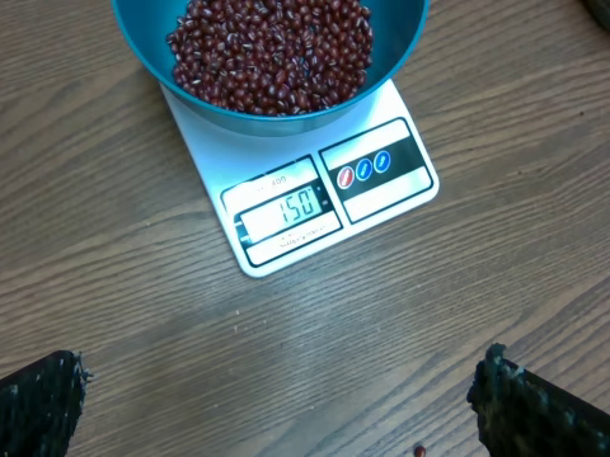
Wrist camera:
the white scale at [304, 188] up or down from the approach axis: down
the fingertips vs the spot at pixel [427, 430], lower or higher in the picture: higher
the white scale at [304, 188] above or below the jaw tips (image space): above
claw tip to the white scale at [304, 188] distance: 7.7 in
